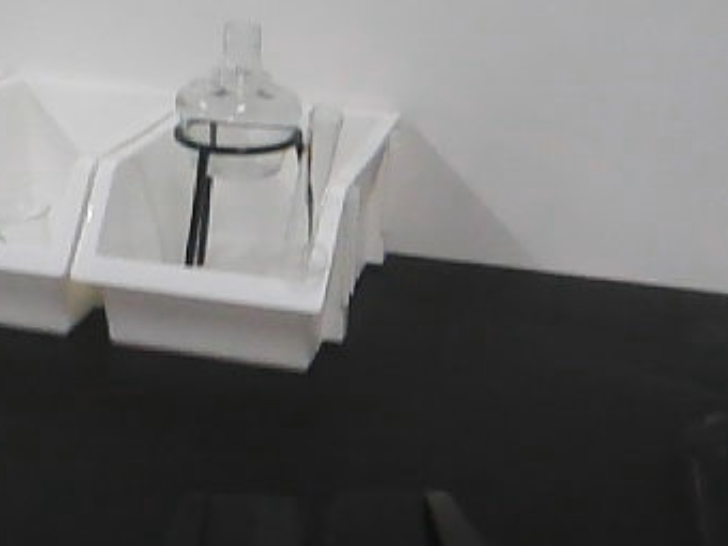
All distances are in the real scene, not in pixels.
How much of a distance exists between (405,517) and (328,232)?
49.2 centimetres

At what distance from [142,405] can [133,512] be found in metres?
0.10

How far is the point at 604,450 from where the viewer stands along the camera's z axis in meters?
0.57

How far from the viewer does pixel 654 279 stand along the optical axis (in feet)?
2.56

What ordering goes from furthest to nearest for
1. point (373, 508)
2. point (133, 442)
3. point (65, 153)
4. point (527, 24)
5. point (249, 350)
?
point (65, 153)
point (527, 24)
point (249, 350)
point (133, 442)
point (373, 508)

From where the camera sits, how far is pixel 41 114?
2.658 feet

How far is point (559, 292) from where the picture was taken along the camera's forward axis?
758 mm

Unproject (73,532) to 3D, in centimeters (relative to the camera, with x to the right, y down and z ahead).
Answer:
(-13.3, 11.9, 47.8)

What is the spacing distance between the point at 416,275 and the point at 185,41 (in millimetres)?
244

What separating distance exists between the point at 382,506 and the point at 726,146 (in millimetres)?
679

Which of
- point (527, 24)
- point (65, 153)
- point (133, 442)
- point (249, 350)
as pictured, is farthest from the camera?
point (65, 153)

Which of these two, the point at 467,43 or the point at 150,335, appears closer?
the point at 150,335

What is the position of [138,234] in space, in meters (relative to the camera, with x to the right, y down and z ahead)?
(-0.144, -0.024, 0.667)

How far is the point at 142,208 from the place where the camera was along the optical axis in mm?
673

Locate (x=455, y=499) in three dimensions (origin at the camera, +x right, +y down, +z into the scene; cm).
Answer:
(4.4, 11.2, 51.9)

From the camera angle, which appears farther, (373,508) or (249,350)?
(249,350)

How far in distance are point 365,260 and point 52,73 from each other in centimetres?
28.5

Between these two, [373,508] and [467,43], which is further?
[467,43]

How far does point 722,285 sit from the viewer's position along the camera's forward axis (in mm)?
773

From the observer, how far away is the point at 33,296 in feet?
2.11

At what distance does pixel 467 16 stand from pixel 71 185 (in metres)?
0.29

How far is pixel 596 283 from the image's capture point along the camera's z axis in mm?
774

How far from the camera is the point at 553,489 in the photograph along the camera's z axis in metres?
0.53
